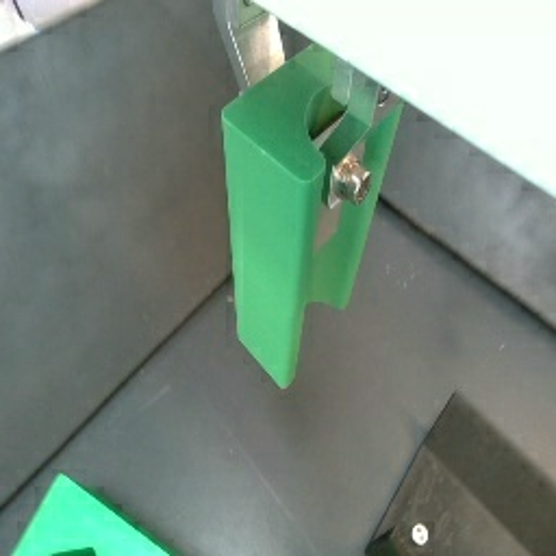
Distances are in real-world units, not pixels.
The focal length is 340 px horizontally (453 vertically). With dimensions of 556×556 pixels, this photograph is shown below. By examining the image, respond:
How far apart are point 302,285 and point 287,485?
0.558 feet

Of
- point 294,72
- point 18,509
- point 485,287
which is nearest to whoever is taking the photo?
point 294,72

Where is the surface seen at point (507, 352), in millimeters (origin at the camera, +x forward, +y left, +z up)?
(303, -212, -49)

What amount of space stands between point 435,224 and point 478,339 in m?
0.10

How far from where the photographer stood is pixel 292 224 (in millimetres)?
121

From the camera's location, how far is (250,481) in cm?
26.5

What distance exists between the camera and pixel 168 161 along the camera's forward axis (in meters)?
0.31

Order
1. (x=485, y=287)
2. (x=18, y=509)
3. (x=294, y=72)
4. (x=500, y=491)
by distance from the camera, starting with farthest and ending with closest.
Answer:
1. (x=485, y=287)
2. (x=18, y=509)
3. (x=500, y=491)
4. (x=294, y=72)

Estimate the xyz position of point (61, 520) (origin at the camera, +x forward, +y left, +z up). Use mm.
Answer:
(213, 132, -114)

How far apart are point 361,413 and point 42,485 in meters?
0.26

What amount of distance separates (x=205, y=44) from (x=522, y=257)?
332 mm

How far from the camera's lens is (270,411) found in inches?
11.37

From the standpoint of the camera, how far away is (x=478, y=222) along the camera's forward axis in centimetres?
33.1

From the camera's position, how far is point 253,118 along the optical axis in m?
0.12

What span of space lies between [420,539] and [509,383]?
0.444 ft

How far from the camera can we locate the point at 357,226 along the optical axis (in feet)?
0.56

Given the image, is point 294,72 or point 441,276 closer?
point 294,72

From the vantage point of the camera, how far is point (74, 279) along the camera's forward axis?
276 millimetres

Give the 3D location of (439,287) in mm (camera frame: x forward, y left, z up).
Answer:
(336, -167, -5)

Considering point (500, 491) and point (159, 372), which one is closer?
point (500, 491)

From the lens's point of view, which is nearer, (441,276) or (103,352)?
(103,352)

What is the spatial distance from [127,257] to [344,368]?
0.20 meters

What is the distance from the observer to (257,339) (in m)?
0.18
